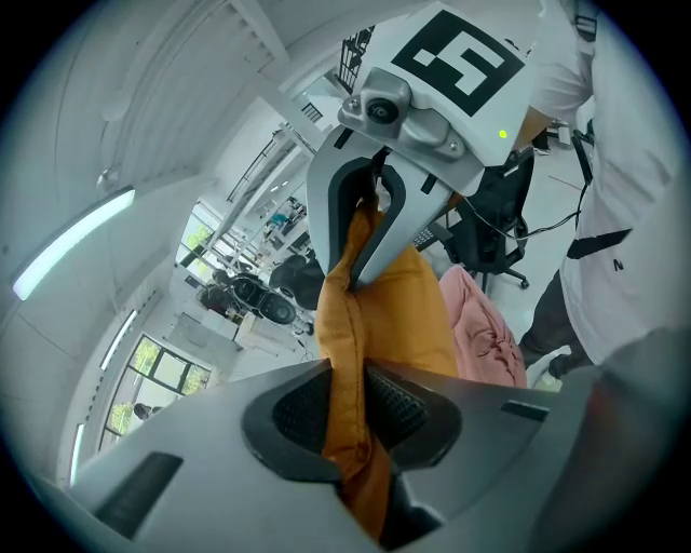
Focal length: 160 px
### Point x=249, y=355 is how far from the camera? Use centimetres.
Maybe 320.3 cm.

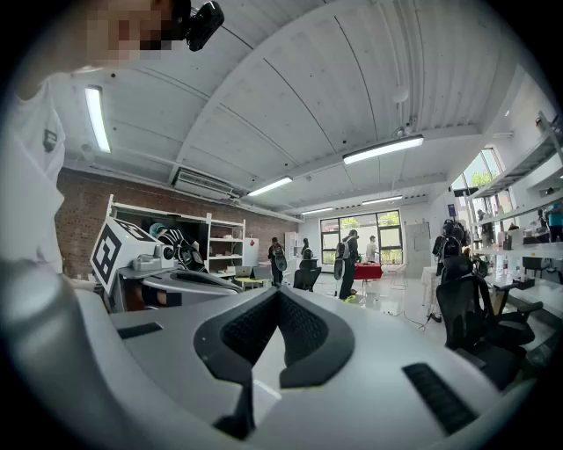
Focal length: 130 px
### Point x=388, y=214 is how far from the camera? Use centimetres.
Maybe 431.3 cm.

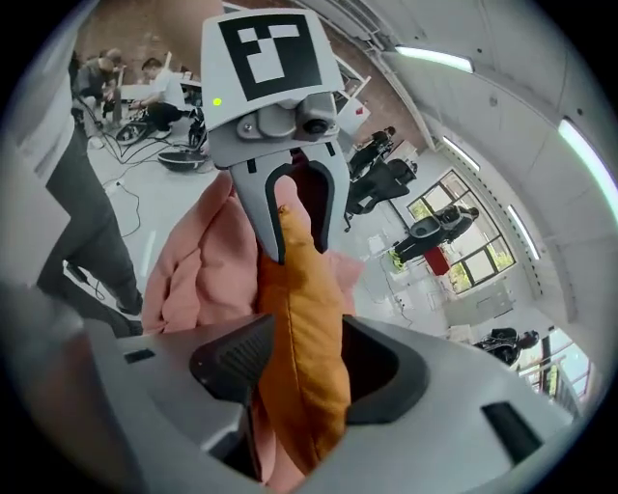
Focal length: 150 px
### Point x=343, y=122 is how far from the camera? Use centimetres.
Maybe 232.1 cm.

